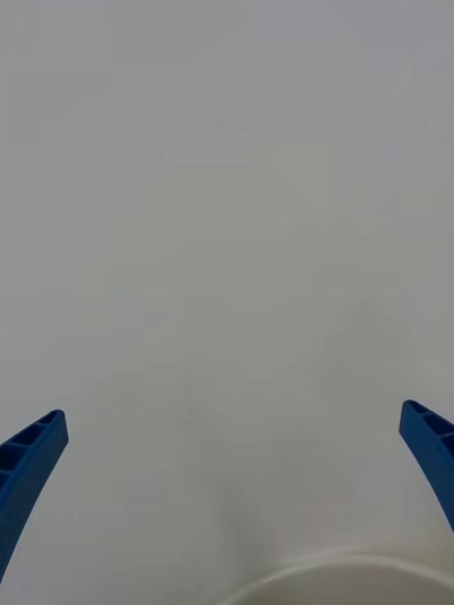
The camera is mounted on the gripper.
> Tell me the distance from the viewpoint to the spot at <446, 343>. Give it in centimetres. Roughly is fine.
~22 cm
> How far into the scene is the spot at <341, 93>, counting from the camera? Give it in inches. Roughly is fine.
~8 in
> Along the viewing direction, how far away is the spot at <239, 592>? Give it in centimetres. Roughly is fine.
~26 cm
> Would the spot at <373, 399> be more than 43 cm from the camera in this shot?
nope
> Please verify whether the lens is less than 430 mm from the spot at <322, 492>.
yep
